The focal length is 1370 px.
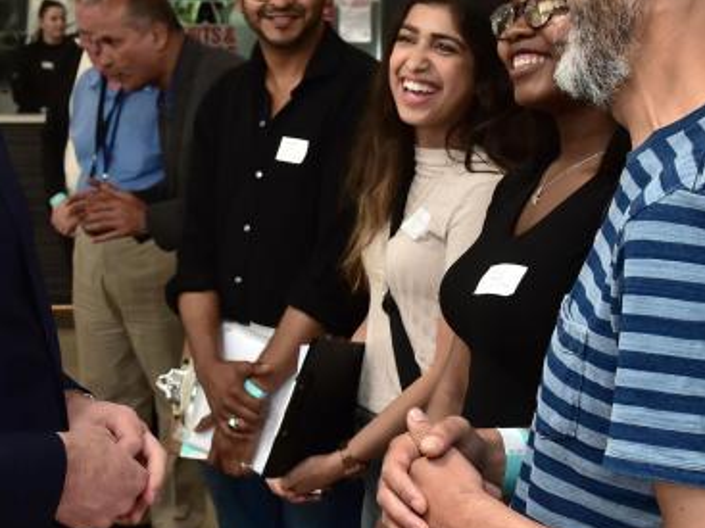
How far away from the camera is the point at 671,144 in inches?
39.5

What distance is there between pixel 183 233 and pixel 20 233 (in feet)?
5.48

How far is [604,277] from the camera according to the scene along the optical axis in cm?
102

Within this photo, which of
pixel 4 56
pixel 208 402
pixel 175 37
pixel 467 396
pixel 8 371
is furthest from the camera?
pixel 4 56

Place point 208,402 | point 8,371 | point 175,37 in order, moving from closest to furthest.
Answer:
point 8,371 < point 208,402 < point 175,37

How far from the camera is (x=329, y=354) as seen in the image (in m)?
2.27

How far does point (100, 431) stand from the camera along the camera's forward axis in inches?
48.2

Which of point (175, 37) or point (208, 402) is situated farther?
point (175, 37)

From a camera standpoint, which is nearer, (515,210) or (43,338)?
(43,338)

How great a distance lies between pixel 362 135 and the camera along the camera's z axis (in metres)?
2.39

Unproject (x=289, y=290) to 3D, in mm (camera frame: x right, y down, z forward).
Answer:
(-120, 50, 2588)

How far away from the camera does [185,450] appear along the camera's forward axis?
2.52 meters

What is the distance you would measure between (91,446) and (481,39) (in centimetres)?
127

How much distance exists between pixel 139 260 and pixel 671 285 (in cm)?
284

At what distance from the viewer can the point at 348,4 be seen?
1064 cm

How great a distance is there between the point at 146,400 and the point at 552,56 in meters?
2.33

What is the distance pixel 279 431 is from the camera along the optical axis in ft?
7.46

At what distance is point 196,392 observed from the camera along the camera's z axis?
259 cm

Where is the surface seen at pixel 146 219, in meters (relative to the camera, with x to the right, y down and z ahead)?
(-0.53, -0.11, 3.50)

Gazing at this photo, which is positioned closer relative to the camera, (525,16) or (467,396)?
(525,16)

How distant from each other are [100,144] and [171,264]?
396mm

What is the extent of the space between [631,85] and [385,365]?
1.25 meters

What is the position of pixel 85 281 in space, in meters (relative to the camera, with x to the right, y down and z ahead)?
(-0.73, 0.05, 3.75)
